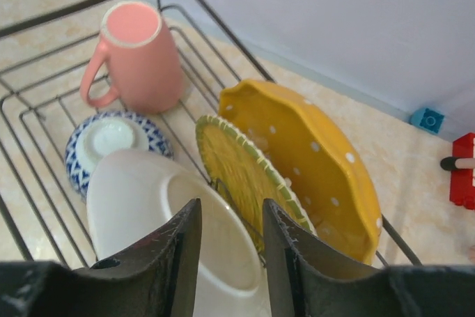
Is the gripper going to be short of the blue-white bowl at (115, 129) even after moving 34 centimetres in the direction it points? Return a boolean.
False
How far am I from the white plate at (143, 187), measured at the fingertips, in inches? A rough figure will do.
I estimate 3 inches.
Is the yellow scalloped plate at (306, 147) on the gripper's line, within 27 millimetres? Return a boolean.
False
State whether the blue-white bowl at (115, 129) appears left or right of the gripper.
left
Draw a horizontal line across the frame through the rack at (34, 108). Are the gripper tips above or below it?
In the frame, the gripper tips are below the rack at (34, 108).
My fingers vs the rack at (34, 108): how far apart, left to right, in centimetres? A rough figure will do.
Around 26 centimetres to the left.
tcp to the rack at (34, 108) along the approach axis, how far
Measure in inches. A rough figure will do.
About 8 inches, forward only.
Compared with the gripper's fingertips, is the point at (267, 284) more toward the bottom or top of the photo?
The point at (267, 284) is closer to the bottom edge than the gripper's fingertips.
